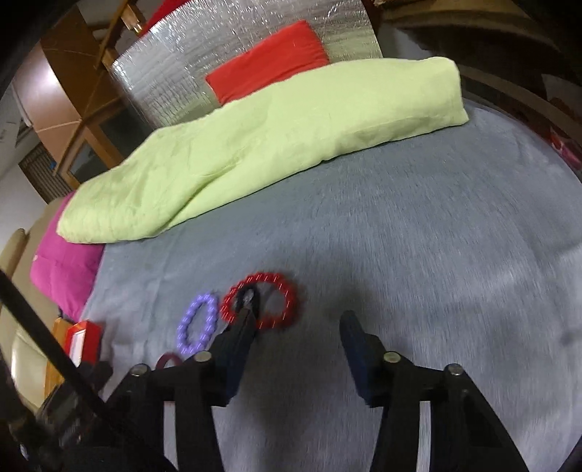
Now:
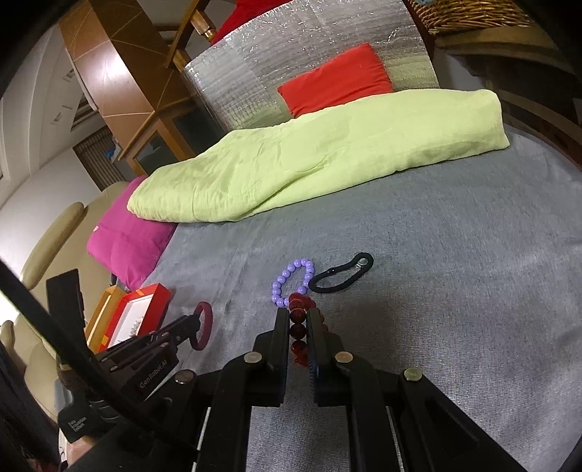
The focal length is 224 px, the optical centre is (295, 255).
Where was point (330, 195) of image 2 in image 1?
[243, 200]
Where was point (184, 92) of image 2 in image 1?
[112, 93]
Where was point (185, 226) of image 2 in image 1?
[112, 245]
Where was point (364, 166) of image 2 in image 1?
[281, 159]
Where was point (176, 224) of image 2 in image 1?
[104, 244]
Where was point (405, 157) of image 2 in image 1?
[332, 143]
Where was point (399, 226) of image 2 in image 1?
[320, 240]
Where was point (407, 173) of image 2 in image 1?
[336, 162]
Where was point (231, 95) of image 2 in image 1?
[158, 90]
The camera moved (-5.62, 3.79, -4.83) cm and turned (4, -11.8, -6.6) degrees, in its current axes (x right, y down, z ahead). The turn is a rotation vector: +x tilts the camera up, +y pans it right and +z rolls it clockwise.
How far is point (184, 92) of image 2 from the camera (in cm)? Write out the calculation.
In image 1: (112, 93)
Lens distortion: too large to triangulate
Depth: about 77.6 cm
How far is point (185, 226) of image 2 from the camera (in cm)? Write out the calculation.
In image 1: (112, 245)
Lens distortion: too large to triangulate
Depth: about 56.0 cm
